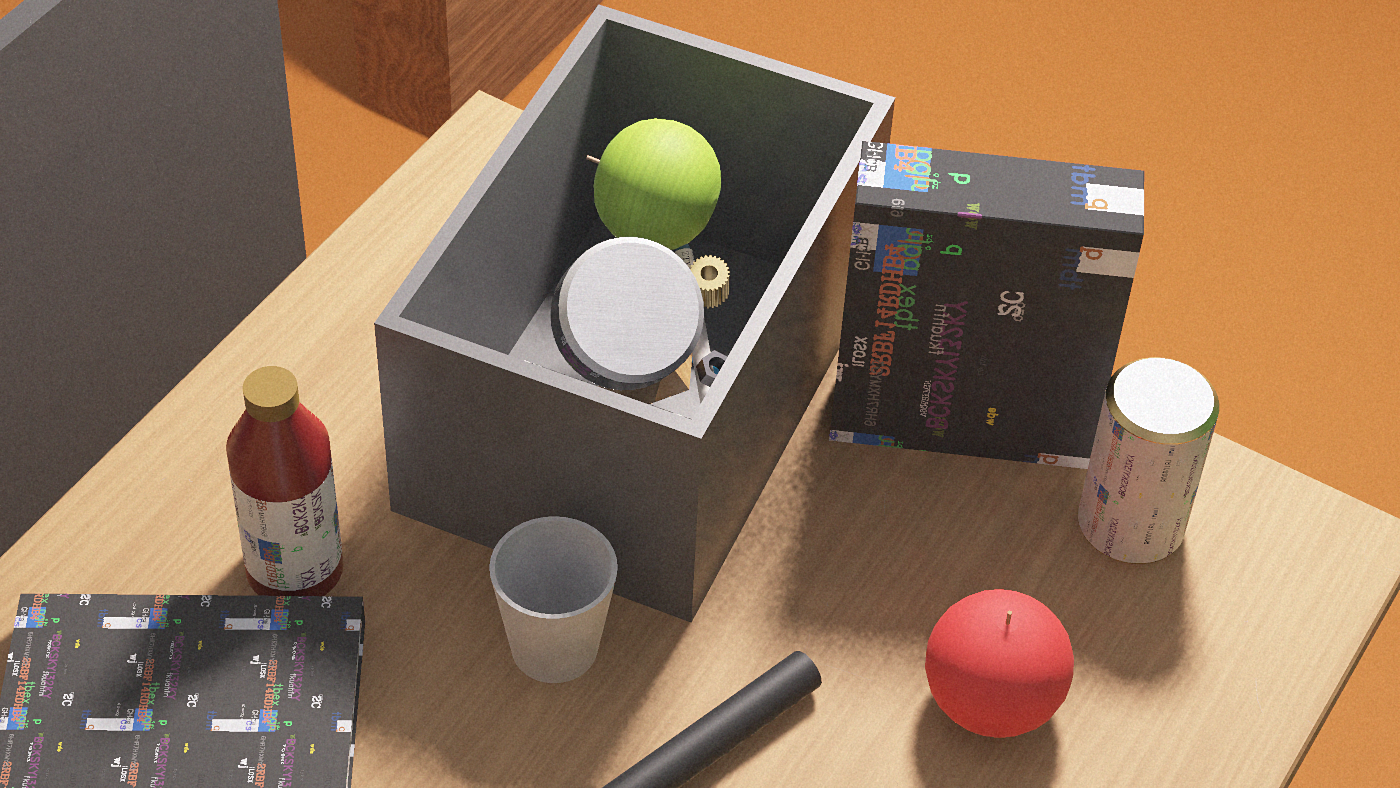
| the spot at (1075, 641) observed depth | 156 cm |
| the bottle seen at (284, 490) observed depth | 148 cm |
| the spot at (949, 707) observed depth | 148 cm |
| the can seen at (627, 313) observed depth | 150 cm |
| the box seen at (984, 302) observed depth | 155 cm |
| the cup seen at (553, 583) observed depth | 154 cm |
